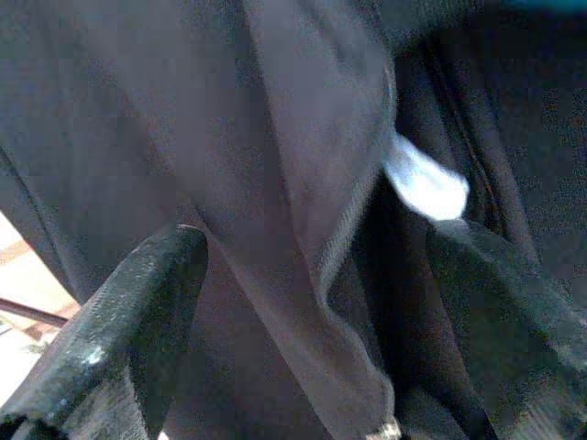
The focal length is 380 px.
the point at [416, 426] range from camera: 11.5 centimeters.
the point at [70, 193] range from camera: 15.2 centimeters.
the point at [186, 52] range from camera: 10.1 centimeters.
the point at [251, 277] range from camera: 11.8 centimeters.
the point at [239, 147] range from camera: 10.4 centimeters.
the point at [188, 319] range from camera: 8.4 centimeters.
